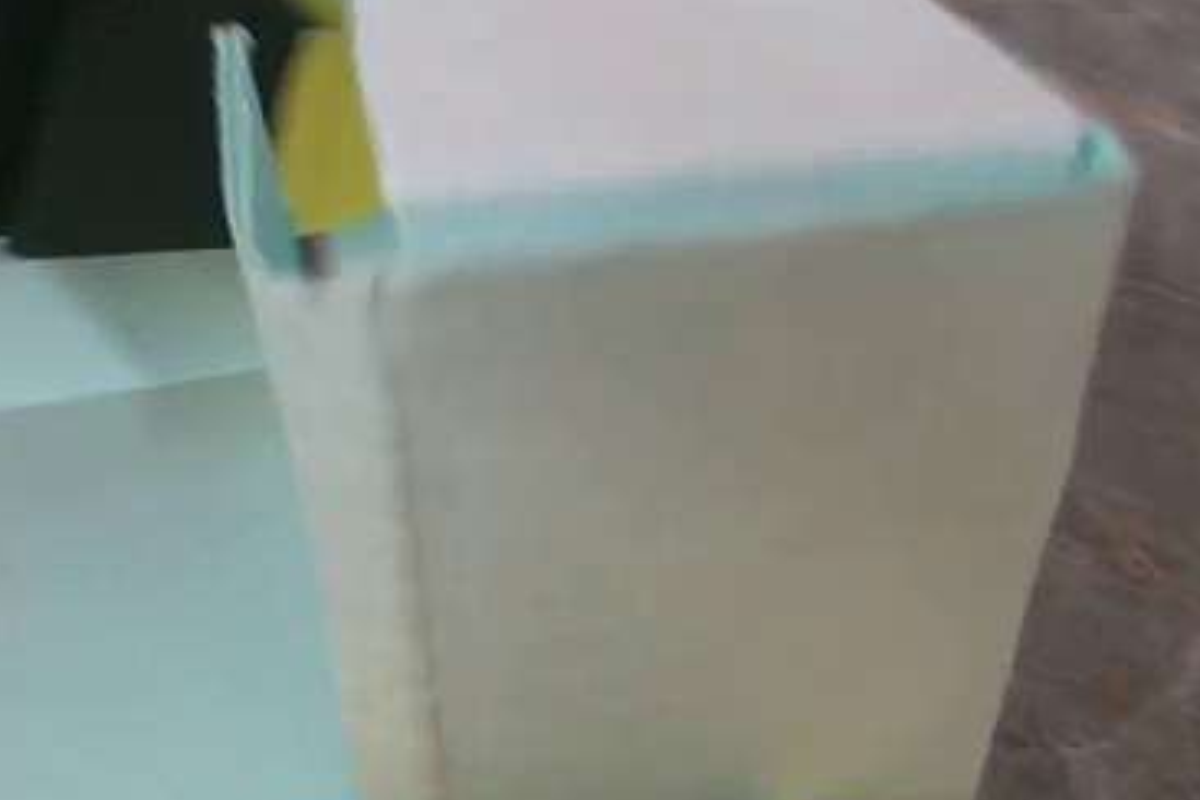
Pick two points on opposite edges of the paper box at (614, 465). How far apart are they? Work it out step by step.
Real size ≈ 4.7 cm
Opposite edges: (296, 465), (1070, 465)
Apparent size = 1070 − 296 = 774 px
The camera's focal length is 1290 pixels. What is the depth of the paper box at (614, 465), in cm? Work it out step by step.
Depth = focal length × real size / apparent size = 1290 × 4.7 / 774 = 7.8 cm
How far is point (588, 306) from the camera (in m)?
0.065
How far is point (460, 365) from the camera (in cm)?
6.5
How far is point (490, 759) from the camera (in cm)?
8.0
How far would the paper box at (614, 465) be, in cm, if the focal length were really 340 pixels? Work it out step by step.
Depth = focal length × real size / apparent size = 340 × 4.7 / 774 = 2.1 cm
